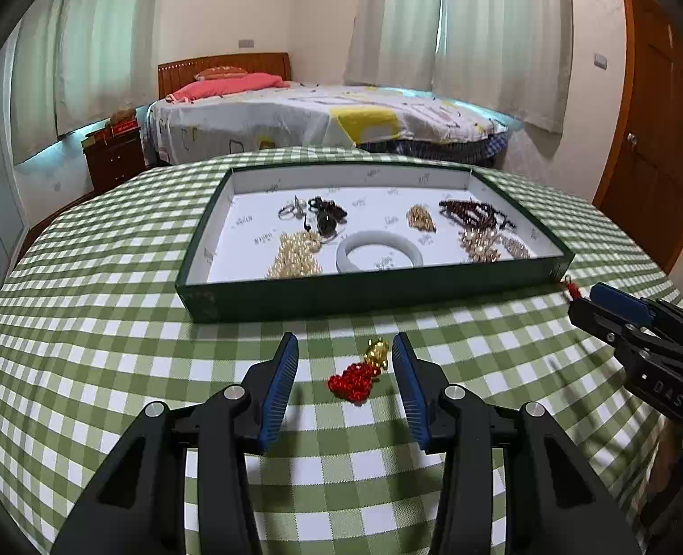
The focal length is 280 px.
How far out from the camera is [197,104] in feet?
3.071

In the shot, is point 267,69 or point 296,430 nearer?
point 296,430

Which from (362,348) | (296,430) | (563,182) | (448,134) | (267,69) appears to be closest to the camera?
(296,430)

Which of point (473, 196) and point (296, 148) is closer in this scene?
point (473, 196)

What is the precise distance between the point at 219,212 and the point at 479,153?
1.368 m

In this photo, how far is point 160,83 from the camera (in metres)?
1.432

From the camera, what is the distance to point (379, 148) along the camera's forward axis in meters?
0.622

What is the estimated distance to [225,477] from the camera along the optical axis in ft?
0.150

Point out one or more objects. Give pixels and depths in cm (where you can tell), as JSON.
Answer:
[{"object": "white bangle", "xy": [379, 251]}, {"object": "dark green tray", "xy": [371, 292], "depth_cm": 16.8}, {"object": "green checked cloth", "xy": [100, 323]}, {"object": "bed", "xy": [328, 113], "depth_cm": 49.8}, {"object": "nightstand", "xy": [115, 158]}, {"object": "wooden door", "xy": [658, 131]}]

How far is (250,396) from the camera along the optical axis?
77 mm

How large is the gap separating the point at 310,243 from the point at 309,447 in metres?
0.157

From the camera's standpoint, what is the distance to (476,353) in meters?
0.157

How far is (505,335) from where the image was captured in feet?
0.551

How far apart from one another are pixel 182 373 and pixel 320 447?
0.090 metres

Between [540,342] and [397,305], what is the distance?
0.381ft

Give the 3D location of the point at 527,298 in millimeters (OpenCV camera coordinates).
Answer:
(159, 19, 197)

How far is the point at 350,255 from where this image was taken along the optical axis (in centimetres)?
22.6

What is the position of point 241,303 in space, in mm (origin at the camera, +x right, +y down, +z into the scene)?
(-59, 16, 156)
